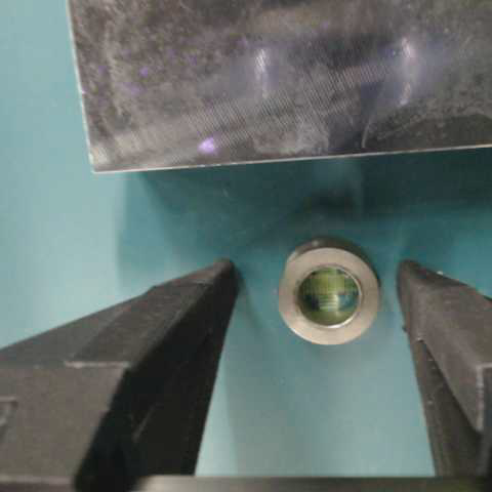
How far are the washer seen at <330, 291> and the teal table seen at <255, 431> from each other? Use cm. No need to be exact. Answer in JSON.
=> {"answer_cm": 5}
